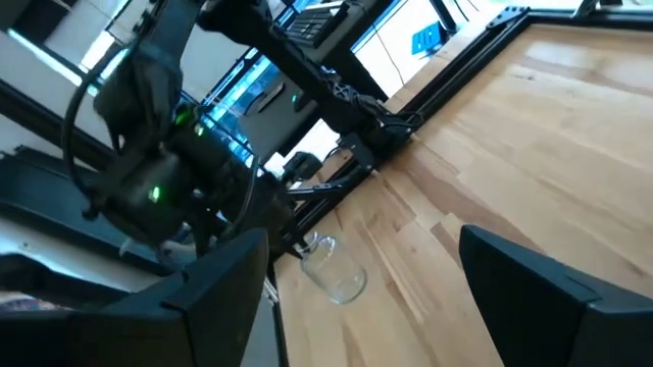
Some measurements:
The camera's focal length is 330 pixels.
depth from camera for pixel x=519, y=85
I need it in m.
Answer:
0.560
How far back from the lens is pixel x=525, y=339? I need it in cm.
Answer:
7.5
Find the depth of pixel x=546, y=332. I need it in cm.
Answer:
6.9
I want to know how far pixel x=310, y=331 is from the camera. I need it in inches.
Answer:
21.8
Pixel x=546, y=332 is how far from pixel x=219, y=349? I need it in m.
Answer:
0.070
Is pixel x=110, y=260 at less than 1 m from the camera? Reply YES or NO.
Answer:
NO
